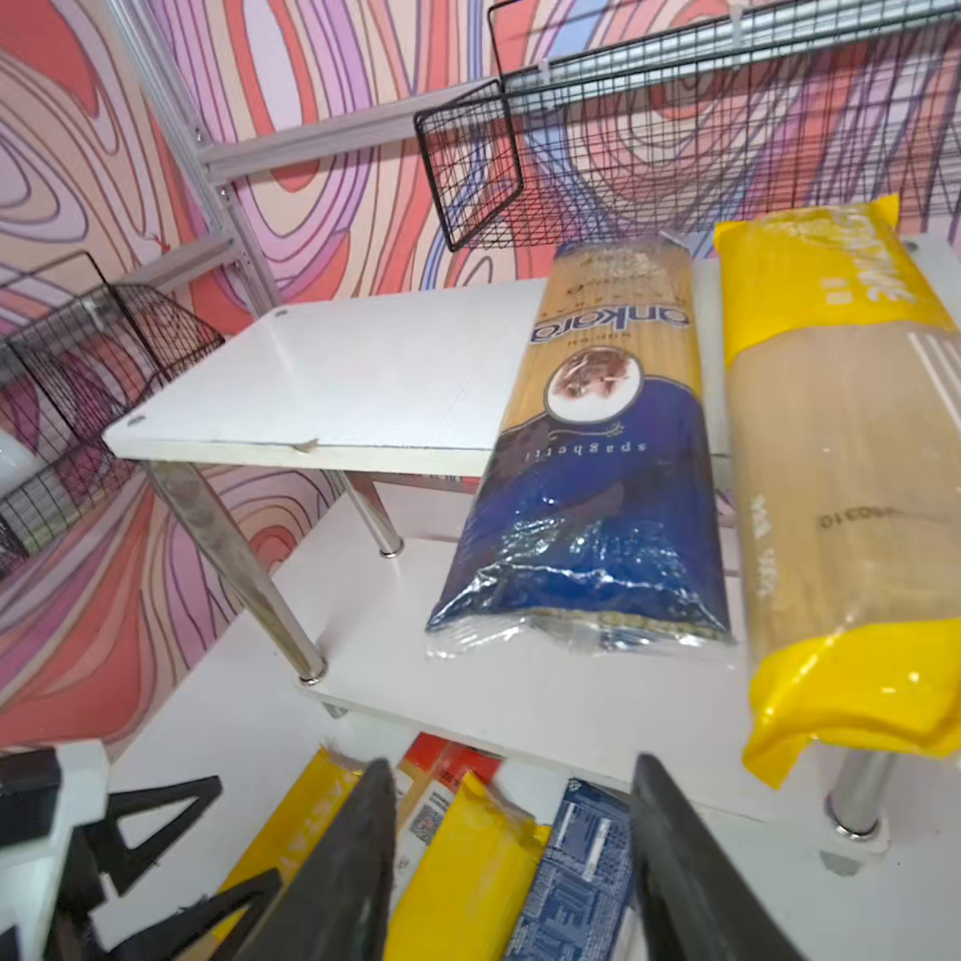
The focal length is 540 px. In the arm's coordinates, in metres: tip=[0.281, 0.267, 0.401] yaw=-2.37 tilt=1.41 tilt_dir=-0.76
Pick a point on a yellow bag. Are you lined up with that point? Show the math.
Yellow bag: at (942, 609)
Going straight down, the gripper lands at: (508, 811)
Error right in the picture ~ 0.087 m
Error up in the picture ~ 0.022 m
Picture right, in the arm's axes = (cos(yaw), sin(yaw)) = (cos(-2.37), sin(-2.37)) = (-0.717, -0.697)
Picture up, in the arm's axes = (-sin(yaw), cos(yaw)) = (0.697, -0.717)
Move = error right * picture right + error up * picture up = 0.087 * (-0.717, -0.697) + 0.022 * (0.697, -0.717) = (-0.047, -0.076) m
Target = tip + move = (0.281, 0.267) + (-0.047, -0.076) = (0.234, 0.191) m
Length of the move = sqrt((-0.047)**2 + (-0.076)**2) = 0.089 m
Lined up (within 0.02 m)? 0.089 >= 0.02, so no
